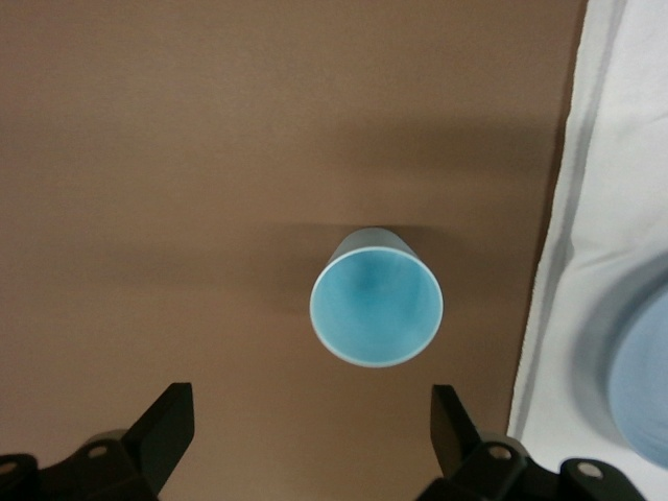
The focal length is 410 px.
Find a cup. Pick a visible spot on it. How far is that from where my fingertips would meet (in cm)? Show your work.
Where the fingertips would meet: at (311, 407), depth: about 16.4 cm
Cup: at (376, 312), depth: about 29.7 cm
Ahead = object depth - fingertip depth = 29.7 - 16.4 = 13.3 cm
Right of the fingertips: about 3.9 cm
Down from the fingertips: about -2.0 cm
Total distance = sqrt(ahead^2 + right^2 + down^2) = sqrt(13.3^2 + 3.9^2 + (-2.0)^2) = 14.0 cm
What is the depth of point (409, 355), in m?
0.24
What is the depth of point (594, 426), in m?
0.34
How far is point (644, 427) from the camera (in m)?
0.33
